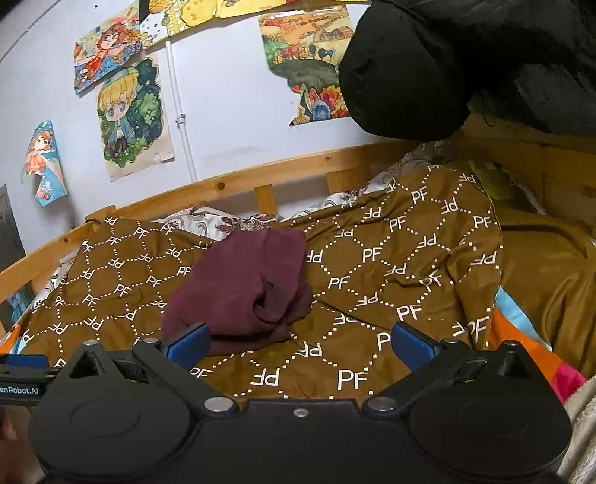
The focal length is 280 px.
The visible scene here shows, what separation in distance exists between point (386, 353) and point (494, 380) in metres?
0.247

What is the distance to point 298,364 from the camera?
30.9 centimetres

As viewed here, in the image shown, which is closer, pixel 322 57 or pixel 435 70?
pixel 435 70

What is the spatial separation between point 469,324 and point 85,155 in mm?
1094

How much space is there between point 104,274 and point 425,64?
2.313 feet

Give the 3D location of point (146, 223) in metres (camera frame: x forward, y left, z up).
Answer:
(0.603, 0.377, 0.080)

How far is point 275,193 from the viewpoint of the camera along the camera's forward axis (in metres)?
0.724

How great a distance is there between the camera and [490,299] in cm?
24.1

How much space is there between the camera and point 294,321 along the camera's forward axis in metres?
0.371

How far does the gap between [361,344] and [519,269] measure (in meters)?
0.211

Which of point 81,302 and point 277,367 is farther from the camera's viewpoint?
point 81,302

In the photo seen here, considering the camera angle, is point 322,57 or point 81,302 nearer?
point 81,302

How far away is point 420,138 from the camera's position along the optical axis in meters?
0.465

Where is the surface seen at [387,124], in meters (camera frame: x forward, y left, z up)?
(0.445, -0.154, 0.236)

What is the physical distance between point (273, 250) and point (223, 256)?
0.115 m

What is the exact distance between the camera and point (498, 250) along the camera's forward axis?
11.16 inches

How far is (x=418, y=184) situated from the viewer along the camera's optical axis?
468mm

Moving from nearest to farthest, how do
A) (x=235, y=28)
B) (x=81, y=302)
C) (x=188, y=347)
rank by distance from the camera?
(x=188, y=347) → (x=81, y=302) → (x=235, y=28)

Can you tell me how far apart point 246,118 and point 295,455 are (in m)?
0.786

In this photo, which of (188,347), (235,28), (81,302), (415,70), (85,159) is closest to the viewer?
(188,347)

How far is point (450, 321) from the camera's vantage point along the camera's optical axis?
0.919ft

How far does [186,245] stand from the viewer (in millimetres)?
620

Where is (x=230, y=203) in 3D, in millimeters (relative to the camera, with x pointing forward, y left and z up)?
(729, 193, 143)
